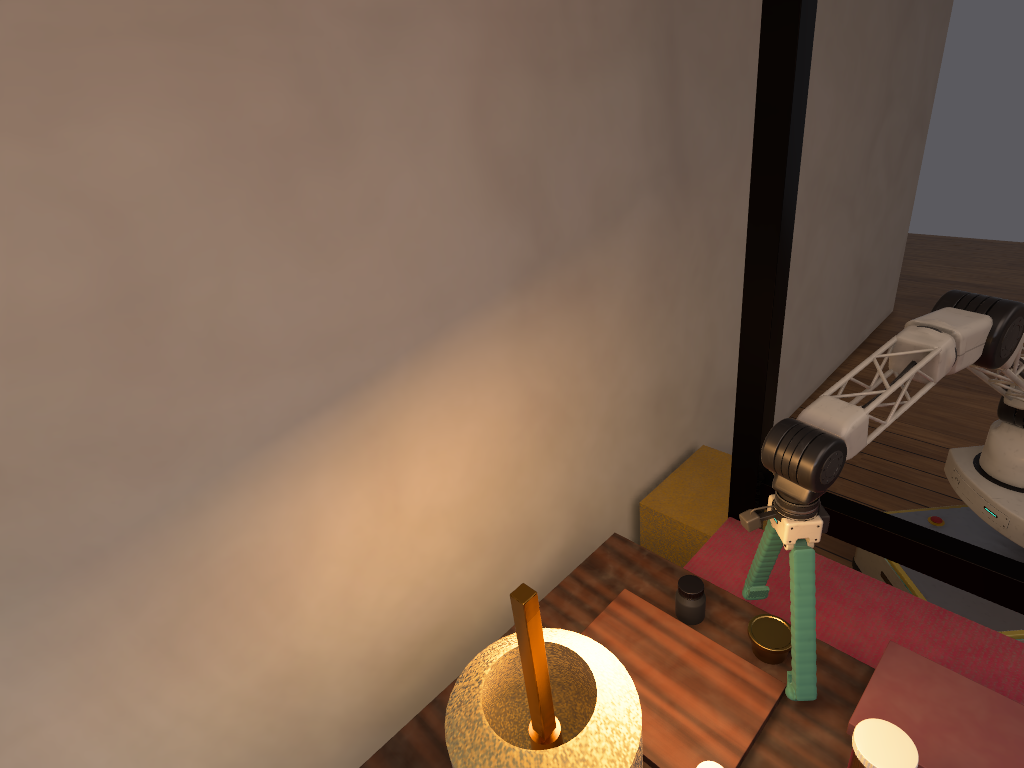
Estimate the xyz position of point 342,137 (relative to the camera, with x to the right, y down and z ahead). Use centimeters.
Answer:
(-29.4, -42.8, 102.8)

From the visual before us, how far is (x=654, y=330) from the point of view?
1.926 metres

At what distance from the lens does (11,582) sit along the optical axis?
2.810 feet

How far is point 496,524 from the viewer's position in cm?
161.3

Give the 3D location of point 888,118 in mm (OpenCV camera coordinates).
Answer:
(1892, -1334, 2974)

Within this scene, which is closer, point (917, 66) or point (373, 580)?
point (373, 580)

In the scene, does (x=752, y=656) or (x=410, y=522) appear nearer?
(x=752, y=656)

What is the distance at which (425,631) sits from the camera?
1523 millimetres

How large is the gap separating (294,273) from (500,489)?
808 millimetres

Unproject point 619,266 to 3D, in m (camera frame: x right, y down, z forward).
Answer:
(0.308, -0.337, 1.699)

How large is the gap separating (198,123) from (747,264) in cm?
105.6

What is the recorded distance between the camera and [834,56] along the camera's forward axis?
2.340 meters

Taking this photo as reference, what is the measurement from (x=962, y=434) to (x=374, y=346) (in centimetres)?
293.1

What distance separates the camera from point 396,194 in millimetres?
1131

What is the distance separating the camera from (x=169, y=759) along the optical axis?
1.108m

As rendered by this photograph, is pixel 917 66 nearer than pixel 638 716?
No

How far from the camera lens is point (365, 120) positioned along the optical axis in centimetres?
104.9

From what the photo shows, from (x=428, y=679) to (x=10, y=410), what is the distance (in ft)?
3.860

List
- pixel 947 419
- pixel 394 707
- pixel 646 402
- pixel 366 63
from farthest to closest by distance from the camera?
1. pixel 947 419
2. pixel 646 402
3. pixel 394 707
4. pixel 366 63

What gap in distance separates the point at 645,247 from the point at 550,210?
44.7 centimetres

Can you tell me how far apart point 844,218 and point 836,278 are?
31.1 centimetres

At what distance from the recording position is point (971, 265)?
4605 mm

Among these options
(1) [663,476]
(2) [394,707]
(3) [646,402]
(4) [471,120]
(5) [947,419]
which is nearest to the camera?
(4) [471,120]
